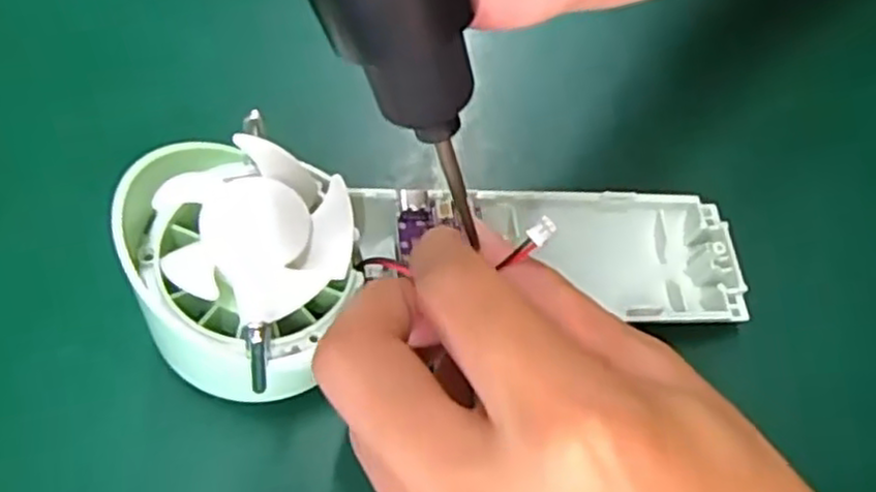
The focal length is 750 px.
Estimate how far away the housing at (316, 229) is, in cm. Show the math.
Endpoints: (137, 304), (715, 205)
Actual span ≈ 16.5 cm
Span in the image = sqrt((715 - 137)^2 + (304 - 205)^2) = 586 px
Depth = focal length * actual span / span in the image = 750 * 16.5 / 586 = 21.1 cm
